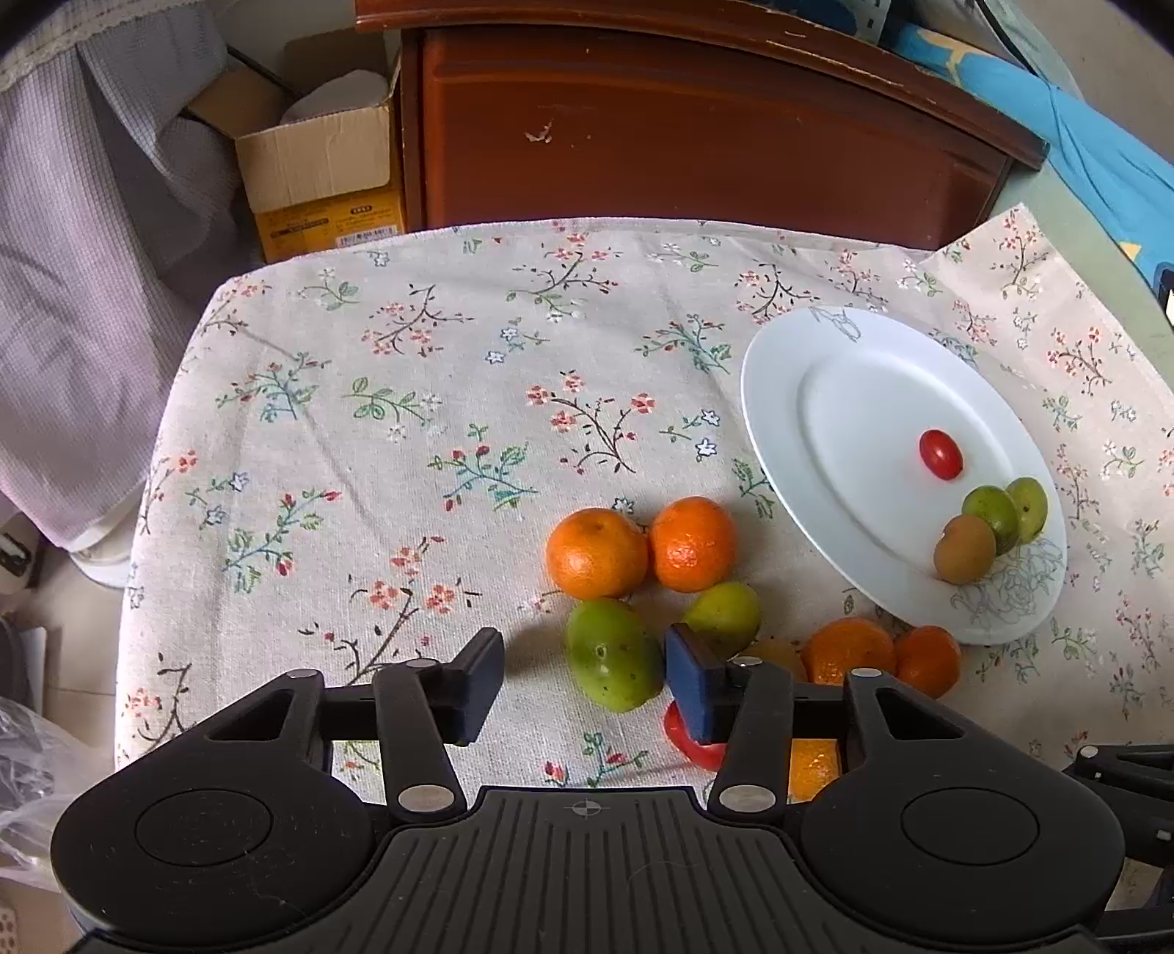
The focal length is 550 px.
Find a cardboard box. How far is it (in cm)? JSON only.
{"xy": [322, 175], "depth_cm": 32.7}
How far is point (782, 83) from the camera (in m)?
0.230
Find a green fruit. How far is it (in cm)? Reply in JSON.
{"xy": [614, 652], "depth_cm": 15.3}
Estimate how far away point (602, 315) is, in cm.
26.6
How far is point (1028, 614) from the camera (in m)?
0.184
